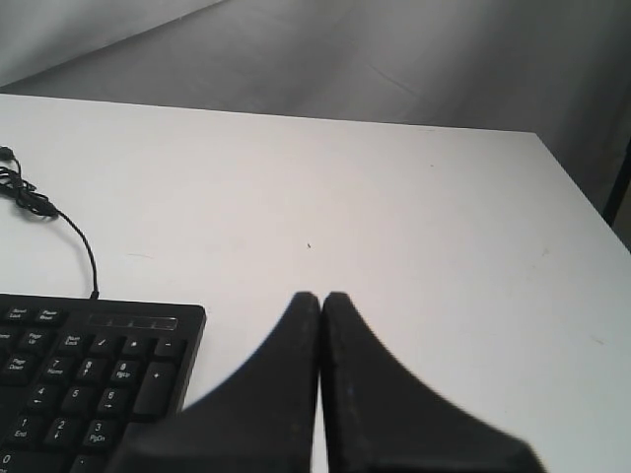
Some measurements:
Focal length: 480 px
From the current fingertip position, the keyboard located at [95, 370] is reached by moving 12.8 centimetres to the left, 11.0 centimetres down and 13.8 centimetres forward.
